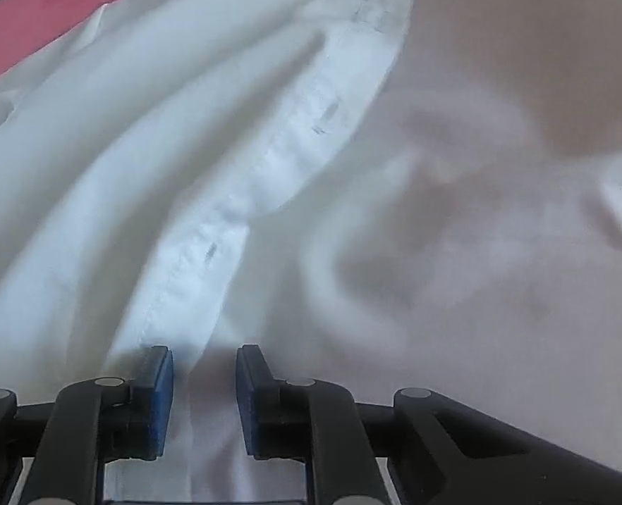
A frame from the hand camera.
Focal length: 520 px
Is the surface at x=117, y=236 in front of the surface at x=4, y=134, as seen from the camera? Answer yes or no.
yes
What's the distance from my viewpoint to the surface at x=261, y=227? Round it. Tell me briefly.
Depth: 17 cm.
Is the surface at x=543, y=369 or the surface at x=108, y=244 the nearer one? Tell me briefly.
It's the surface at x=543, y=369.
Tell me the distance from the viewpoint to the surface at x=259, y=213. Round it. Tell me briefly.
Depth: 18 cm.
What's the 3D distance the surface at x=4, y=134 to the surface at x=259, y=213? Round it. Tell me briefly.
The distance is about 14 cm.
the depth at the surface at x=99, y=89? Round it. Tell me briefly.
That's 22 cm.
